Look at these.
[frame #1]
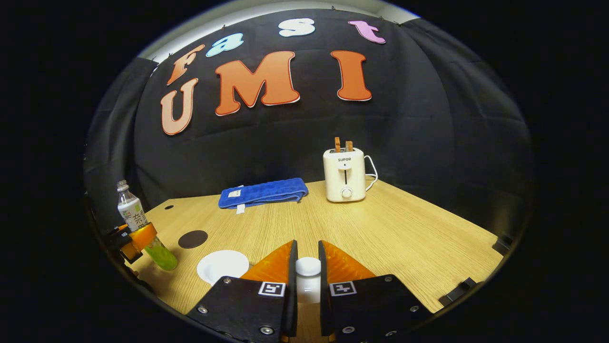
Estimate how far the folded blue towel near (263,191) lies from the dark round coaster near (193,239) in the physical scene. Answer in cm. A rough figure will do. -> 34 centimetres
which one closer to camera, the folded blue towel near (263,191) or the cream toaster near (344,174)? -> The cream toaster
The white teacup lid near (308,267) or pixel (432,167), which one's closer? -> The white teacup lid near (308,267)
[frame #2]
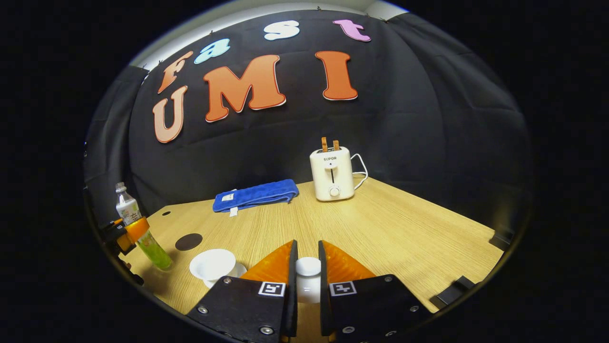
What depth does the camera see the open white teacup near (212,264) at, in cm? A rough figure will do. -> 14 centimetres
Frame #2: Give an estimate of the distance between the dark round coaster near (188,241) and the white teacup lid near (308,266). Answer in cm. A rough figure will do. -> 38 centimetres
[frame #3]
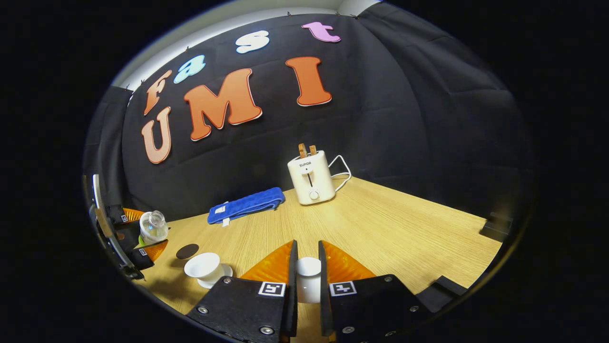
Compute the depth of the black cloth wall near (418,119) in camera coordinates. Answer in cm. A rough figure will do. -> 50 centimetres
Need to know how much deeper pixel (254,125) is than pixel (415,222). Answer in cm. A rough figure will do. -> 40 centimetres
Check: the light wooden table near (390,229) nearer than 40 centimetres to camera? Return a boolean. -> True
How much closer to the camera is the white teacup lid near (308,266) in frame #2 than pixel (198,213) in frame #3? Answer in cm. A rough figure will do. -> 57 centimetres
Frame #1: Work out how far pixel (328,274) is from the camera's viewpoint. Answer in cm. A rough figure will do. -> 8 centimetres
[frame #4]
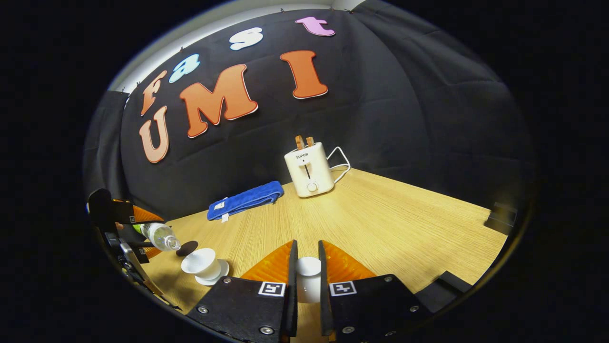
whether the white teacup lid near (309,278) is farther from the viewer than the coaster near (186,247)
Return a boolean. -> False
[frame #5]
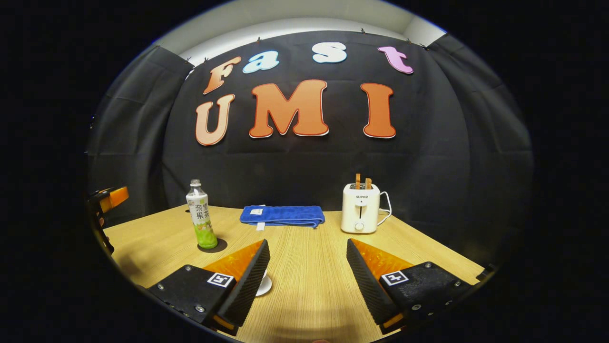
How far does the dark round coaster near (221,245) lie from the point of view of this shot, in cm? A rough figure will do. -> 35 centimetres
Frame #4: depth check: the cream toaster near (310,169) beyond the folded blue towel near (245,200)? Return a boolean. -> False
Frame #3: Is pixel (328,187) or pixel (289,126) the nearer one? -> Pixel (328,187)
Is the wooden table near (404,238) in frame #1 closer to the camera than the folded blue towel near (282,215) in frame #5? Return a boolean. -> True
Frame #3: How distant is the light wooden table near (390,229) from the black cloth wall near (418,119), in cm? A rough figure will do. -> 61 centimetres
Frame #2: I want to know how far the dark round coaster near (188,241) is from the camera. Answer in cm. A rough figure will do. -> 28 centimetres
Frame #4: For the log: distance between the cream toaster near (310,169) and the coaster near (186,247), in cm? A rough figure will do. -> 47 centimetres
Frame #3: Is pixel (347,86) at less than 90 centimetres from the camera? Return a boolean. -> True
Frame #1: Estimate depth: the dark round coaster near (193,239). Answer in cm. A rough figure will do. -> 27 centimetres
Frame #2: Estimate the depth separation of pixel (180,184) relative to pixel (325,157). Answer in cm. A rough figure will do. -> 19 centimetres
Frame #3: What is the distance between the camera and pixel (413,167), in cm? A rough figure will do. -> 59 centimetres
